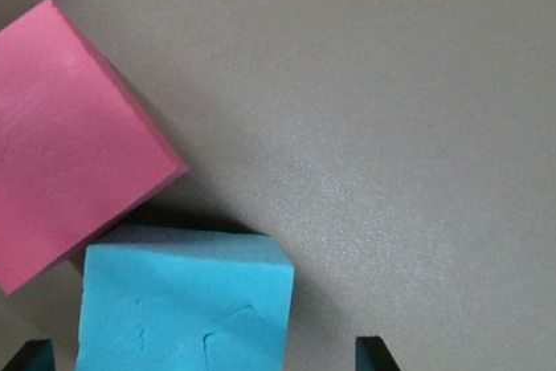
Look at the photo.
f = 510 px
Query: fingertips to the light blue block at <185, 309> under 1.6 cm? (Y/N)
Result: N
